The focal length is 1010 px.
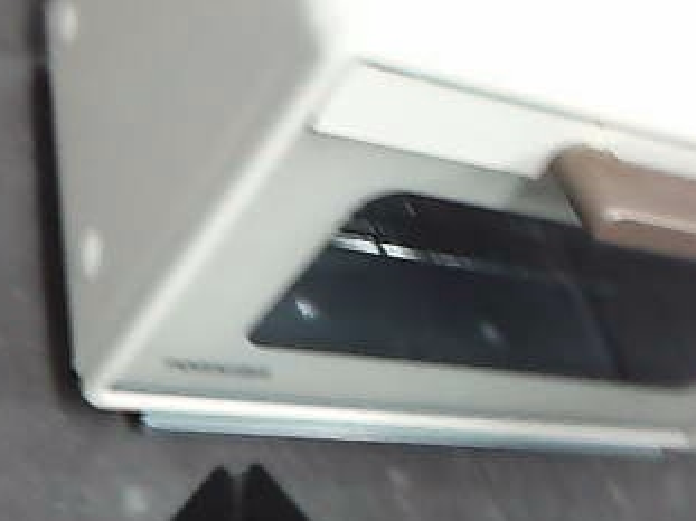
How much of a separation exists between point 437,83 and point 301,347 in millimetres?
132

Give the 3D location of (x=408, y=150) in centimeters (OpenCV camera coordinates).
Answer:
(1.6, -2.9, 27.2)

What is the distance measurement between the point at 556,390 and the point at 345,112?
0.709 ft

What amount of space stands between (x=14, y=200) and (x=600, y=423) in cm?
27.8

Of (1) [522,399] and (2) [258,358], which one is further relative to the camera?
(1) [522,399]

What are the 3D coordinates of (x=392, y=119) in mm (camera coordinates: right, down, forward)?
(11, -36, 260)

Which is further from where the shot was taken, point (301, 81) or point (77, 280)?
point (77, 280)

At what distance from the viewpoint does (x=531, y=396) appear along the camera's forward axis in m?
0.432

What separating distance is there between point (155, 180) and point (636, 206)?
0.460ft

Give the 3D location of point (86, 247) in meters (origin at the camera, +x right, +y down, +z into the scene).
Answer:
(-0.095, -0.005, 0.362)

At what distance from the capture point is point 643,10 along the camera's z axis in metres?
0.326

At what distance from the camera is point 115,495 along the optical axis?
14.44 inches

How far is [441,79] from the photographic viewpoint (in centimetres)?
25.3

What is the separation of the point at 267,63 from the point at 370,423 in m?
0.197

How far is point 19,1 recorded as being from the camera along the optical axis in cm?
50.5

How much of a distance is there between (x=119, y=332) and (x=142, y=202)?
0.043 metres

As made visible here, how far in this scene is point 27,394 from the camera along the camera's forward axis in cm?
37.3

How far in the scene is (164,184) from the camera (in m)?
0.307

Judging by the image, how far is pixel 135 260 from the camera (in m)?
0.318

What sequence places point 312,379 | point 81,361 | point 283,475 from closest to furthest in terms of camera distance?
point 81,361 < point 312,379 < point 283,475

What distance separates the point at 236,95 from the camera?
27.1 cm

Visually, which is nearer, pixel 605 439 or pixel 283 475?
pixel 283 475

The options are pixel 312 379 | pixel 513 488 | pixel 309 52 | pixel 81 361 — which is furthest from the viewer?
pixel 513 488
